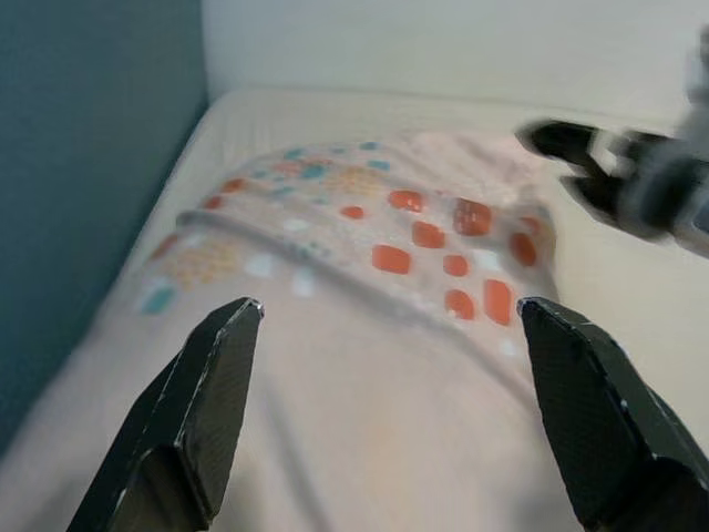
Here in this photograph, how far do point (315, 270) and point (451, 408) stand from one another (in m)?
0.123

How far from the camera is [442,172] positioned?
1.437 ft

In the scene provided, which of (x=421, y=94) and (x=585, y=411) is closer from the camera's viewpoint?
(x=585, y=411)

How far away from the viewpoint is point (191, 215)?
0.382 m

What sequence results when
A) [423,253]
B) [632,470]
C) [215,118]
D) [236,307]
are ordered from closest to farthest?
1. [632,470]
2. [236,307]
3. [423,253]
4. [215,118]

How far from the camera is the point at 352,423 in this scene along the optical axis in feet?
0.749

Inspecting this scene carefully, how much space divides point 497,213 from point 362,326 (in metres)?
0.180

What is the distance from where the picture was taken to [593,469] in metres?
0.076

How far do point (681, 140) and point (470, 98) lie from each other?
0.695 meters

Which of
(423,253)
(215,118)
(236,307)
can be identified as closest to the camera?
(236,307)

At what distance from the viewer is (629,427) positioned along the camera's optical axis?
68mm

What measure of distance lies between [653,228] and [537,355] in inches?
10.12

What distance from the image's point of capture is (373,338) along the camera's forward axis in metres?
0.267

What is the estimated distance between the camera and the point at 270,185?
1.378 feet

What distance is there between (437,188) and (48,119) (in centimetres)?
32.7

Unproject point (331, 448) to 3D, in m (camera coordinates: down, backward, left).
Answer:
(0.088, -0.218, 0.012)

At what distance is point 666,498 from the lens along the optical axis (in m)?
0.064

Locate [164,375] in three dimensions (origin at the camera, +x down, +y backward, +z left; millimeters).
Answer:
(19, -78, 33)

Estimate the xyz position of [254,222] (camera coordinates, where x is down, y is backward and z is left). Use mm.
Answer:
(-33, -350, 80)

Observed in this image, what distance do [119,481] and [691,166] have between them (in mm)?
331

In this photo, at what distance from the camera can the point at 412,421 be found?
234mm

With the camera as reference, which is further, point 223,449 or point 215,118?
point 215,118

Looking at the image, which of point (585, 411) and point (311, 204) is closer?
point (585, 411)
